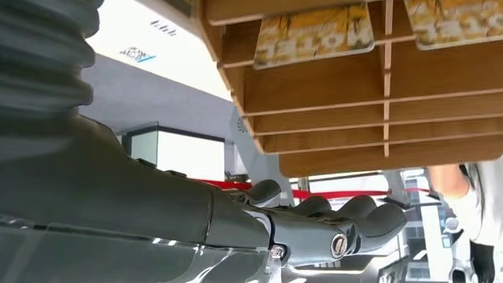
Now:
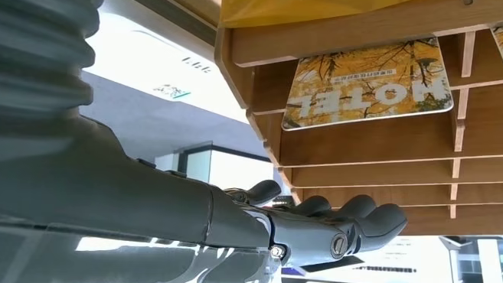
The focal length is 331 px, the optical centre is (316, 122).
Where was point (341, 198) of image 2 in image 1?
[297, 143]
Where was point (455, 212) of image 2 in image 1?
[388, 150]
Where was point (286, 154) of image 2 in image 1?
[250, 102]
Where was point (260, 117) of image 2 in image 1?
[228, 69]
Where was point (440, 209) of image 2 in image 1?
[377, 148]
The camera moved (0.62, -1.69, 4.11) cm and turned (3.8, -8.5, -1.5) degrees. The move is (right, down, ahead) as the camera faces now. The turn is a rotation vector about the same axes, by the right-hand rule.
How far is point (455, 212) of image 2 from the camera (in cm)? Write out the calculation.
Match in image 1: (388, 150)
Lens distortion: small
With the camera's turn undone = (388, 150) rotated by (-3.8, 8.5, 1.5) degrees = (441, 177)
Shift in y = 177 − 212 = -35 px
Pixels from centre = 177 − 122 = 55 px
Depth = (focal length × move down − pixels from centre × move ahead) / shift = (331 × (-1.69) − 55 × 4.11) / (-35) = (-559.39 − 226.05) / (-35) = -785.44 / (-35) = 22.4 cm
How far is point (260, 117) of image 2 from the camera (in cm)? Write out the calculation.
Match in image 1: (228, 69)
Lens distortion: small
With the camera's turn undone = (228, 69) rotated by (-3.8, 8.5, 1.5) degrees = (281, 91)
Shift in y = 91 − 117 = -26 px
Pixels from centre = 91 − 122 = -31 px
Depth = (focal length × move down − pixels from centre × move ahead) / shift = (331 × (-1.69) − (-31) × 4.11) / (-26) = (-559.39 − (-127.41)) / (-26) = -431.98 / (-26) = 16.6 cm
